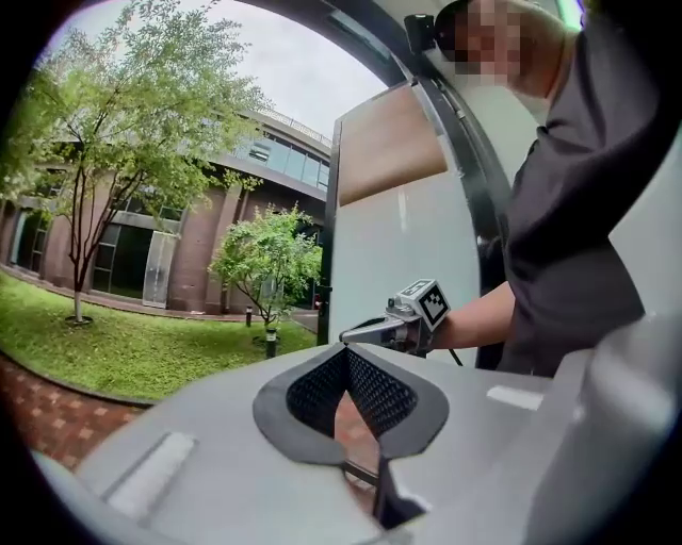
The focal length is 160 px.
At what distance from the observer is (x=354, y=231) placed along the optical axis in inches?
29.26

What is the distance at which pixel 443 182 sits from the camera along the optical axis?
49.9 centimetres

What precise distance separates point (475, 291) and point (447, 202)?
319 mm

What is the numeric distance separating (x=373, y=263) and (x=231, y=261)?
2836 millimetres

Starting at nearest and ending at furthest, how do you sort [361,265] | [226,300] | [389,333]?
[389,333]
[361,265]
[226,300]

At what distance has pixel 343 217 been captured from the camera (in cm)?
79.8

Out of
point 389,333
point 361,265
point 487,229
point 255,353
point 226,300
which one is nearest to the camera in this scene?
point 389,333

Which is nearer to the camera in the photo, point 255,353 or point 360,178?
point 360,178

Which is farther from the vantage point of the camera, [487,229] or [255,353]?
[255,353]

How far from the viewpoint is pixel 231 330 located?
3273mm

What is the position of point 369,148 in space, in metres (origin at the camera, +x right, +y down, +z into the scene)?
(0.141, -0.660, 0.737)

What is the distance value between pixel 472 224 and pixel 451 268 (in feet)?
0.55

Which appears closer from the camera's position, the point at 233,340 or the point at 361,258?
the point at 361,258

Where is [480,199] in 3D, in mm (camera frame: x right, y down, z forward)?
(458, -239, 415)

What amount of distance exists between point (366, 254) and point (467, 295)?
41.4 centimetres

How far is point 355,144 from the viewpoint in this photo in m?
0.81

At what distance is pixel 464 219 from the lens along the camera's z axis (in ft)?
1.48

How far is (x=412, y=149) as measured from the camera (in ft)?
1.91

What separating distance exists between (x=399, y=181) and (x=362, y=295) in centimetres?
51.5

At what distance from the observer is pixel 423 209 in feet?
1.79

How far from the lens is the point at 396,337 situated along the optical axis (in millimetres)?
248

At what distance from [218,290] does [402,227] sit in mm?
5950

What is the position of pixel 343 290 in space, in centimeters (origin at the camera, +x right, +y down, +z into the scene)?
(0.3, 8.9, 73.7)
